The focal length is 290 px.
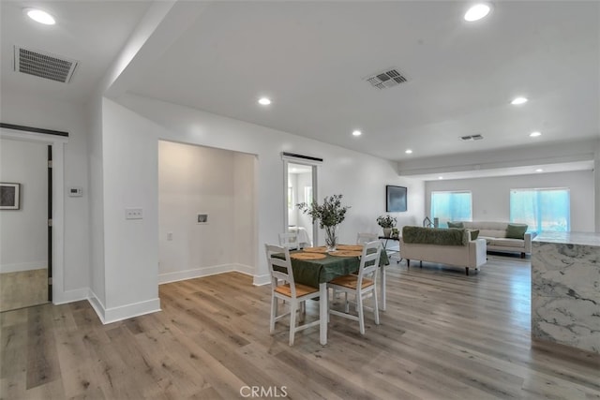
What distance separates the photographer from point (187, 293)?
4199 mm

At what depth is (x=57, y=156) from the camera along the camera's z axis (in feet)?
12.2

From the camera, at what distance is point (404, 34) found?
2246 mm

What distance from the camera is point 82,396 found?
1950 millimetres

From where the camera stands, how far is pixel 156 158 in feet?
11.8

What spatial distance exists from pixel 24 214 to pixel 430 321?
7.86 metres

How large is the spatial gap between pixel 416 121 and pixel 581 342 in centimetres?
332

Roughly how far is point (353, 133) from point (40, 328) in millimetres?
5143

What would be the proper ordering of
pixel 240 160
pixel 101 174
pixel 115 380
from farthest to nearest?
pixel 240 160 → pixel 101 174 → pixel 115 380

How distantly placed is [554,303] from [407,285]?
213 cm

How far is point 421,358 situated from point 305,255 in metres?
1.42

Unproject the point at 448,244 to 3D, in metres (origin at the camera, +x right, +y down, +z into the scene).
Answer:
(2.83, 0.84, 5.47)

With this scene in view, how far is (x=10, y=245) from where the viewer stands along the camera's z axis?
5867 mm

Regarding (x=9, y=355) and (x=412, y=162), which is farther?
(x=412, y=162)

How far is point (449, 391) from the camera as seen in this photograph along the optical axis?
77.6 inches

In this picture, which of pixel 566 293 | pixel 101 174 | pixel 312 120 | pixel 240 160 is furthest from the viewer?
pixel 240 160

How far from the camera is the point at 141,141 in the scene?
3.49 m

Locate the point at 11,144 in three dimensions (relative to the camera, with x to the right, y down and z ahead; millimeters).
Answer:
(-5932, -1138, 5902)

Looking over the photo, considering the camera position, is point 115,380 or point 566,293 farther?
point 566,293

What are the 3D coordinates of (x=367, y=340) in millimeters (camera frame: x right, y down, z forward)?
(647, 1340, 2732)

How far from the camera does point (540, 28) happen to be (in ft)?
7.10

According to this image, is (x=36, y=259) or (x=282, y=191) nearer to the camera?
(x=282, y=191)

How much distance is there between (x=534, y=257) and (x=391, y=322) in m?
1.53
